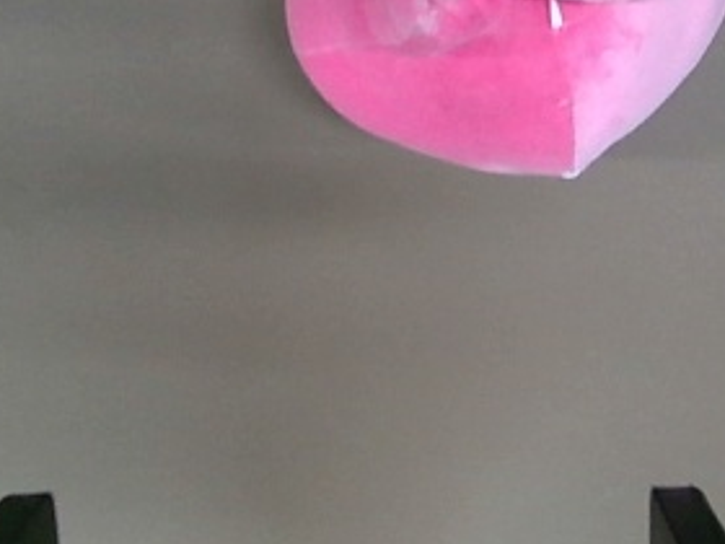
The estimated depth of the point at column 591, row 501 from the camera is 0.594 meters.
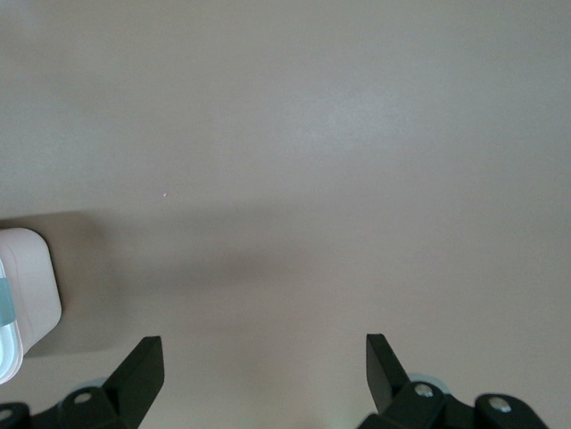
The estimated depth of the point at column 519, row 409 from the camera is 0.091 meters.
